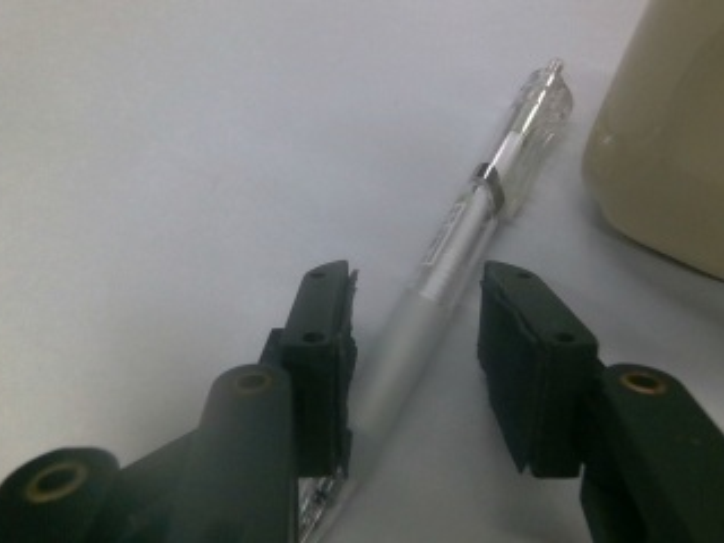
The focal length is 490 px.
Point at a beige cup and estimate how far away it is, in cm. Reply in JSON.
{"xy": [718, 161], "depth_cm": 9.0}
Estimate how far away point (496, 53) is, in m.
0.164
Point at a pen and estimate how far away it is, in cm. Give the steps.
Location: (492, 197)
Opposite edges: (407, 288), (450, 312)
Size in pixels = √((450 - 407)² + (312 - 288)²) = 49 px
Physical size ≈ 1.1 cm
Depth = focal length × physical size / size in pixels = 490 × 1.1 / 49 = 11.0 cm
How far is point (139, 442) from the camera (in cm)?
10.1
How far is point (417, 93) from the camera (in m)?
0.155
